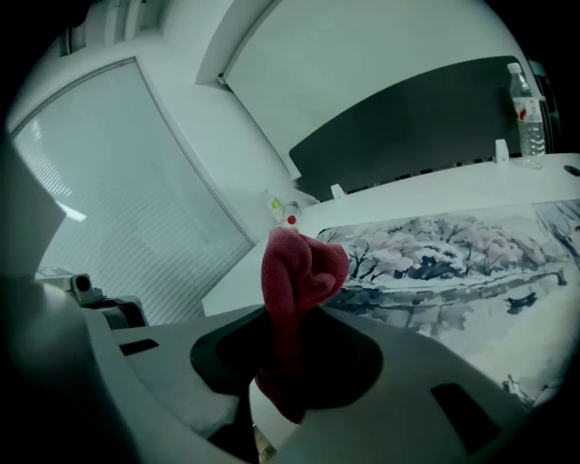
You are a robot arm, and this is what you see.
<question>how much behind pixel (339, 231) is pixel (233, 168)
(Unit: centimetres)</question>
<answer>around 28.2 centimeters</answer>
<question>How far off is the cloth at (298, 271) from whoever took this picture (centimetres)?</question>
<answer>around 9.5 centimeters</answer>
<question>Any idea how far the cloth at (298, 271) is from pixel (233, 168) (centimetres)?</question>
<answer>around 67.7 centimeters</answer>
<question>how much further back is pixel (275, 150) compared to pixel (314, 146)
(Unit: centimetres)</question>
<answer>around 29.6 centimeters</answer>
